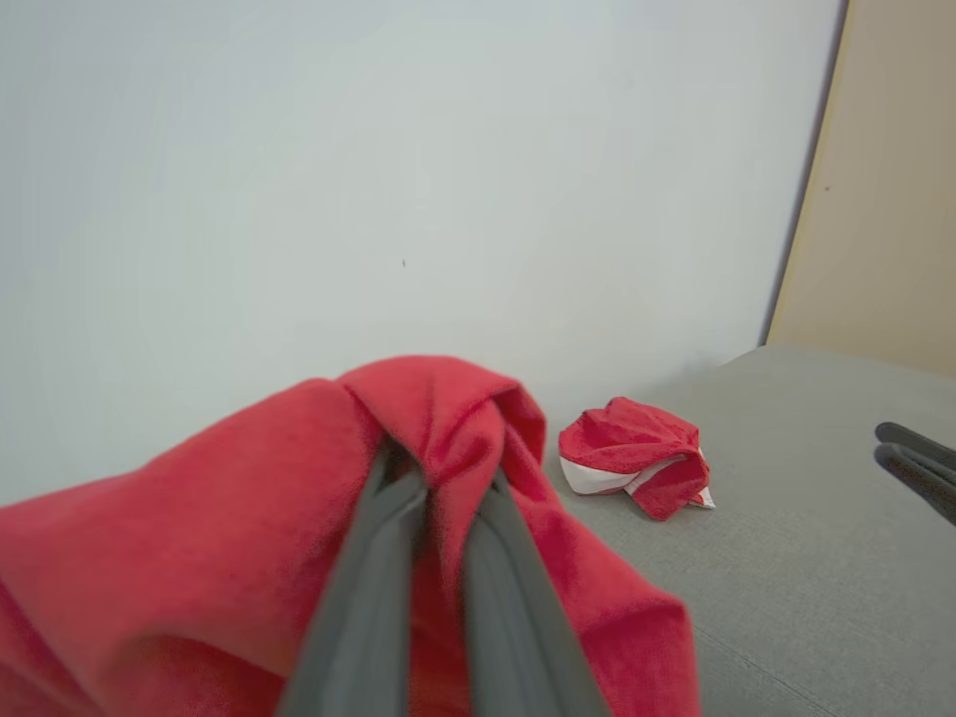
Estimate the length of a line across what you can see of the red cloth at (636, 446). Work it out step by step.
Real size: about 16.6 cm
Edges: (585, 412), (702, 490)
Size in pixels = sqrt((702 - 585)^2 + (490 - 412)^2) = 141 px
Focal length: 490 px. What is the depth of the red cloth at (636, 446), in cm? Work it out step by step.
Distance = focal length * real size / size in pixels = 490 * 16.6 / 141 = 57.7 cm
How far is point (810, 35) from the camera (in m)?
1.09
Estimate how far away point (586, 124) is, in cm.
73.5
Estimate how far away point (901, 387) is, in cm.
80.3
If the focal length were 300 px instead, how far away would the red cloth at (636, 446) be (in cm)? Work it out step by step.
Distance = focal length * real size / size in pixels = 300 * 16.6 / 141 = 35.3 cm
